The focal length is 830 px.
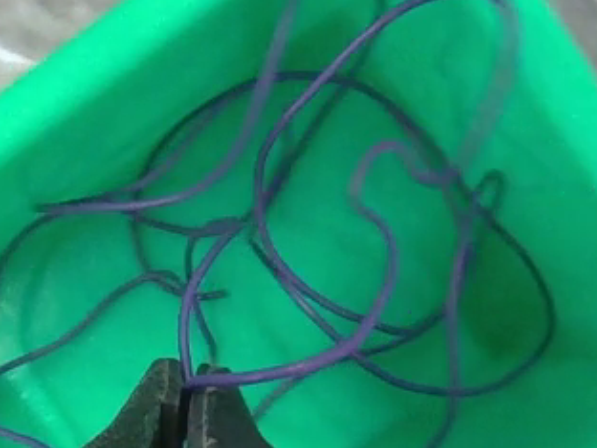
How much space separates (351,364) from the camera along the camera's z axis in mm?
218

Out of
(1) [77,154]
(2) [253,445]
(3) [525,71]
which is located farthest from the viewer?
(1) [77,154]

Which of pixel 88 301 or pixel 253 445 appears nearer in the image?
pixel 253 445

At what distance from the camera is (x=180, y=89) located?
0.18 m

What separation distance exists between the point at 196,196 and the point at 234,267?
2.1 centimetres

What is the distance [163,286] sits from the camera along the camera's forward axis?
21.5 centimetres

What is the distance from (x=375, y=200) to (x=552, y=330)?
54 mm

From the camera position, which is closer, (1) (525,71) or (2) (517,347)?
(1) (525,71)

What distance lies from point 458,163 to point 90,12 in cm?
10.3

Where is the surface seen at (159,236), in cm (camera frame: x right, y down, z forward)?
(-3.7, 0.3, 21.6)

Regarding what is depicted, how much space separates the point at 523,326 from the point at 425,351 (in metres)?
0.03

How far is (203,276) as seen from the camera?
0.22m

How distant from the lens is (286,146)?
217mm

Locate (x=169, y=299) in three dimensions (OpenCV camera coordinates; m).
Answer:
(-0.034, 0.020, 0.216)

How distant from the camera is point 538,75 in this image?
144mm

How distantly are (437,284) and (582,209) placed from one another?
0.07m

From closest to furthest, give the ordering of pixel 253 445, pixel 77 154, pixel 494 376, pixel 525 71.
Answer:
pixel 253 445 → pixel 525 71 → pixel 77 154 → pixel 494 376

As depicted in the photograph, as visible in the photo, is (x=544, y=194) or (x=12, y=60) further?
(x=12, y=60)

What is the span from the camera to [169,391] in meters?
0.12

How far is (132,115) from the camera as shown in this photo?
0.562 ft

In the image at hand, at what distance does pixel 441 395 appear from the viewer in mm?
213

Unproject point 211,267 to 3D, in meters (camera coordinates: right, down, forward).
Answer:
(-0.023, 0.011, 0.215)

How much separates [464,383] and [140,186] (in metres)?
0.10
